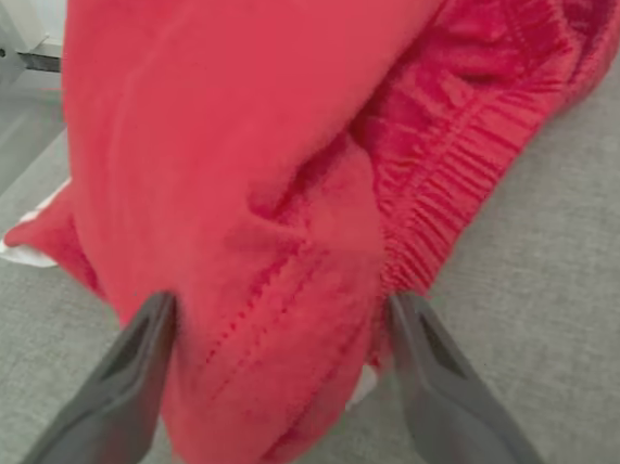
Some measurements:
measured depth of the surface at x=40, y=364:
0.132 m
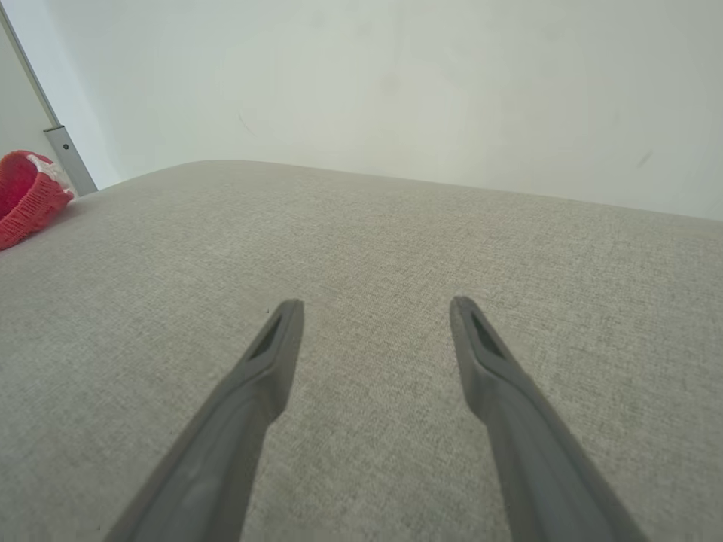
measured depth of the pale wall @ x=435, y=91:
0.449 m
